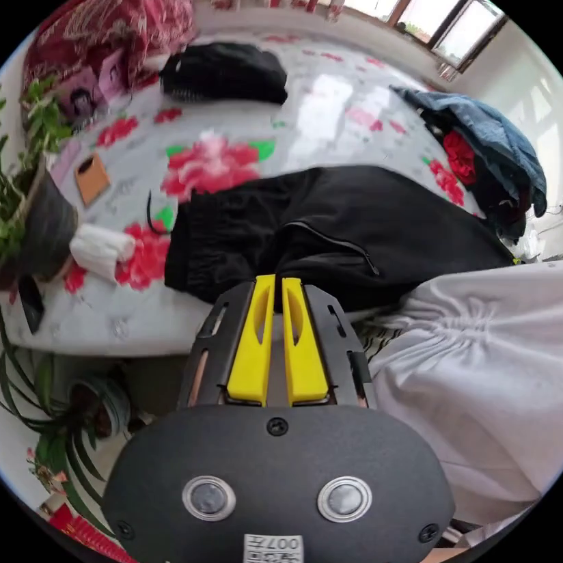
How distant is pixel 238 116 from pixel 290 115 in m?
0.140

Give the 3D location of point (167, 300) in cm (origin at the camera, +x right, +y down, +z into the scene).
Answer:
(-17.6, 3.0, 26.5)

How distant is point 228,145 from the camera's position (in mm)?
344

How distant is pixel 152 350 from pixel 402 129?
97.7 centimetres

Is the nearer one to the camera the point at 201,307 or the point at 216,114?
the point at 201,307

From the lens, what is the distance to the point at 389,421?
4.5cm

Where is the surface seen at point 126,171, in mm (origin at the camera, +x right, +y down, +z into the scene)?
(-339, -237, 293)

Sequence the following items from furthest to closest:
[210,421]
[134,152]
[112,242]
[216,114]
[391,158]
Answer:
1. [391,158]
2. [216,114]
3. [134,152]
4. [112,242]
5. [210,421]

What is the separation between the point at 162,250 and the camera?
0.922 ft

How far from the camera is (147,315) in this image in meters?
0.255

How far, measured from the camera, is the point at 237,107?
1.238 ft

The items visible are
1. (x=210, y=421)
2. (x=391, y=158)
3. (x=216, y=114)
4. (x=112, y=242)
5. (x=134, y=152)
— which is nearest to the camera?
(x=210, y=421)

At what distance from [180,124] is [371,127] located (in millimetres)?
561

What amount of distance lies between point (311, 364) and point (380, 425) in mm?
34

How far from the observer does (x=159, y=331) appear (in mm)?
257

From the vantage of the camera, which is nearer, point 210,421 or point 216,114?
point 210,421

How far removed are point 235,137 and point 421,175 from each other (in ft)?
1.781

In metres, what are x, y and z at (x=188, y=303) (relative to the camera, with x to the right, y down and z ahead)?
(-0.142, 0.034, 0.272)

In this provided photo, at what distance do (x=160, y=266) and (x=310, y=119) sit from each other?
519 millimetres

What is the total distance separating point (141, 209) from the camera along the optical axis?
288 mm

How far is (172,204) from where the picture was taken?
0.984 ft

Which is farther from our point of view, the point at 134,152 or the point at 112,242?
the point at 134,152

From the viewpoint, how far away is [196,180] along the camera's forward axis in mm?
316
